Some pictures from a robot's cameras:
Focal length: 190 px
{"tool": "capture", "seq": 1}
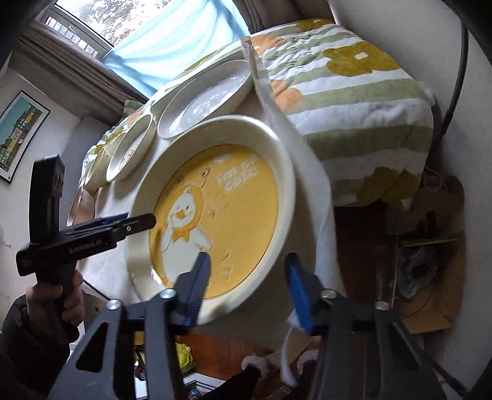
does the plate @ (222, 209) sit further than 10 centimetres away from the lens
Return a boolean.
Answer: true
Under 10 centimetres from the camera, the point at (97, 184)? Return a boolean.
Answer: false
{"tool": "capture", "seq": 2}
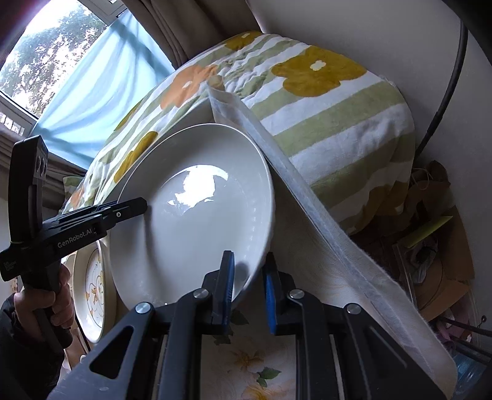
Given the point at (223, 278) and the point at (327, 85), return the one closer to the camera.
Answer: point at (223, 278)
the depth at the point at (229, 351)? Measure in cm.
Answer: 11.6
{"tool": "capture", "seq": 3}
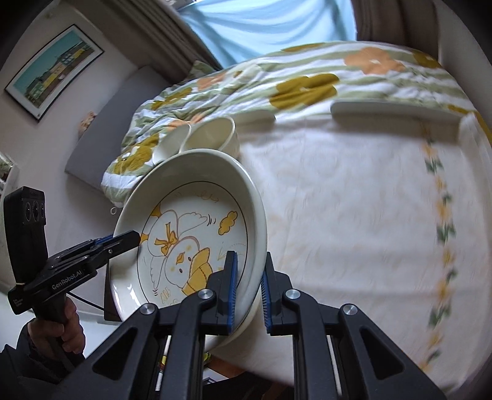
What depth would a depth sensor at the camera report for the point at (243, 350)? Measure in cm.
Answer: 17.5
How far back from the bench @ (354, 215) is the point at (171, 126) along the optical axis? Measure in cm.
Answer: 65.6
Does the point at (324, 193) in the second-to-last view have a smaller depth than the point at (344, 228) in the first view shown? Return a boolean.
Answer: true
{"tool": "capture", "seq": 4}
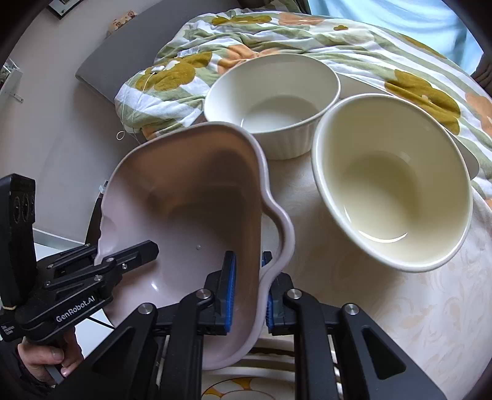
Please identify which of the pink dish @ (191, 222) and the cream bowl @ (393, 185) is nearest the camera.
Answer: cream bowl
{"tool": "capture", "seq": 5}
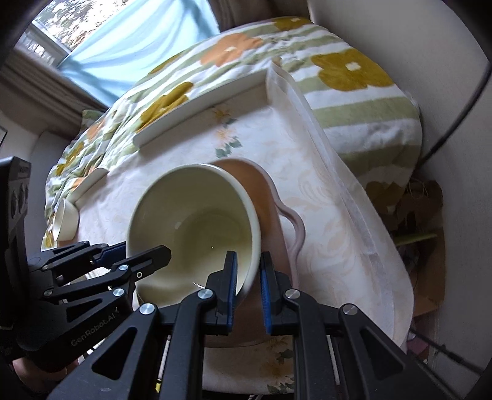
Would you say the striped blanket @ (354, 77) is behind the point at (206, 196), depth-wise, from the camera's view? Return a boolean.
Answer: true
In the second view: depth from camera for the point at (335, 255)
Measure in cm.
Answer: 11.2
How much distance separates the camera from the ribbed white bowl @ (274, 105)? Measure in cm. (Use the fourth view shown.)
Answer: 17.2
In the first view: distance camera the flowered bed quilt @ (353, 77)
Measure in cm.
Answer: 36.0
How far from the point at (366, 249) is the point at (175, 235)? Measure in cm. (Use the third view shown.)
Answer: 19.3
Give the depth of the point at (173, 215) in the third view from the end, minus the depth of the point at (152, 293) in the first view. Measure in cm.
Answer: 2.6
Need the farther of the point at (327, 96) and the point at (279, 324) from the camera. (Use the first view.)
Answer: point at (327, 96)
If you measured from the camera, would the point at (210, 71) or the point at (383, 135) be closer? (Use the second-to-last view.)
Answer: point at (383, 135)
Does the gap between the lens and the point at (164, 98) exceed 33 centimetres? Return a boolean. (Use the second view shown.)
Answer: true
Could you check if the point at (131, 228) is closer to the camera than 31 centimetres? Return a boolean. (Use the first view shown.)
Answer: true
